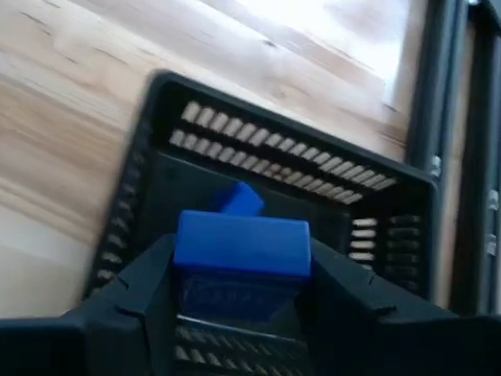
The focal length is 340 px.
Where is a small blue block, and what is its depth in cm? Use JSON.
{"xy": [238, 202], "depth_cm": 17.0}
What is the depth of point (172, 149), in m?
0.18
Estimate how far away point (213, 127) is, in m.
0.16
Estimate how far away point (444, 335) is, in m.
0.04
